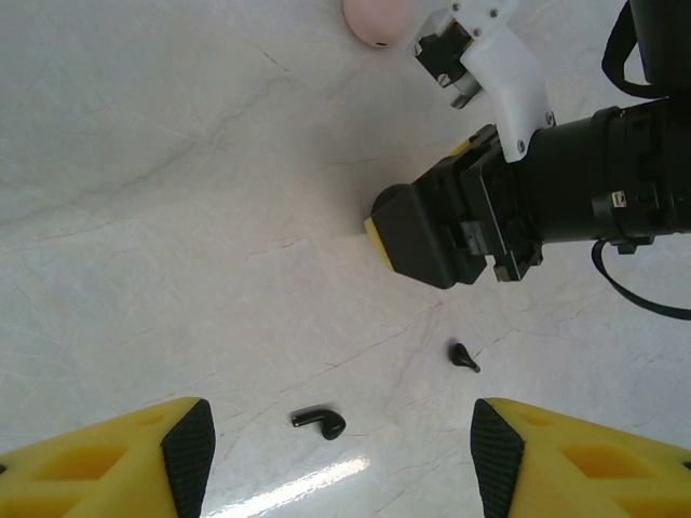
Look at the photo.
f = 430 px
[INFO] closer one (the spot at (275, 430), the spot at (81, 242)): The spot at (81, 242)
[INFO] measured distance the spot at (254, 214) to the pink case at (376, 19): 15.8 cm
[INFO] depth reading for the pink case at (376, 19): 28.2 cm
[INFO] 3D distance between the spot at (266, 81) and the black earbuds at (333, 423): 21.0 cm
